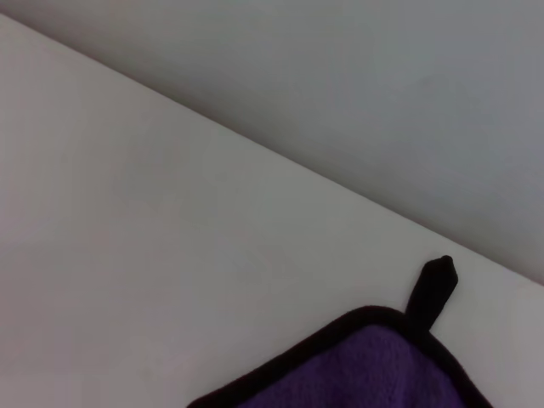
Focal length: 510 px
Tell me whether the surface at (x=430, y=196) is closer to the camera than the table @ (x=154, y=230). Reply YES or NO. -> NO
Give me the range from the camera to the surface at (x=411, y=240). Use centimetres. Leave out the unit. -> 36.0
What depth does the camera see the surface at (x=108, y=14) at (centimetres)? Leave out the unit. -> 35.5
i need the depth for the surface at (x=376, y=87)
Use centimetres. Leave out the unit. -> 33.2
